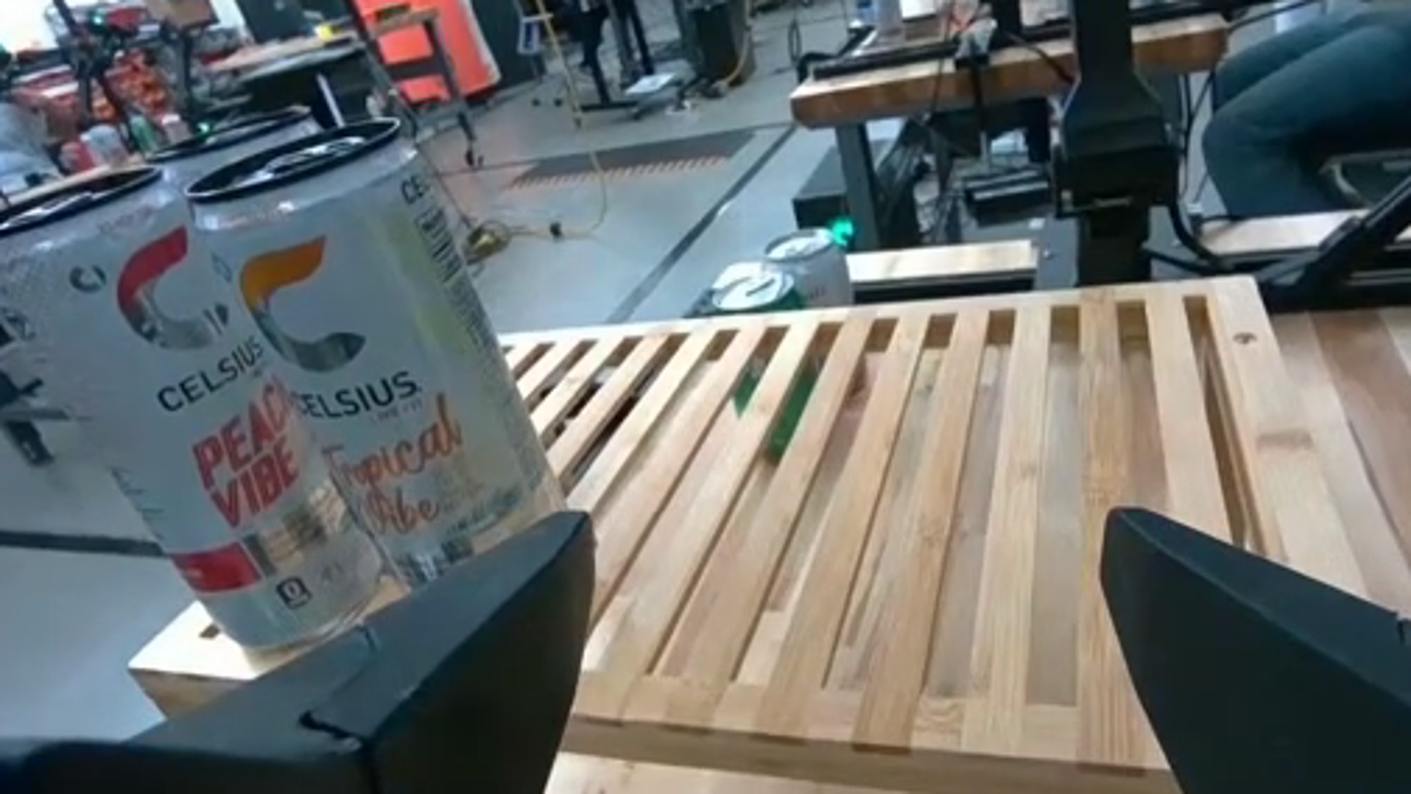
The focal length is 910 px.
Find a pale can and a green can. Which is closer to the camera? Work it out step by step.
Pale can: at (325, 211), depth ≈ 21.6 cm
Green can: at (752, 289), depth ≈ 61.5 cm
Compare the depths: 21.6 < 61.5
Closer: pale can
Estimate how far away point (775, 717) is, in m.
0.24
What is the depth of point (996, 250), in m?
0.88
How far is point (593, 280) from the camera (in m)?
3.41
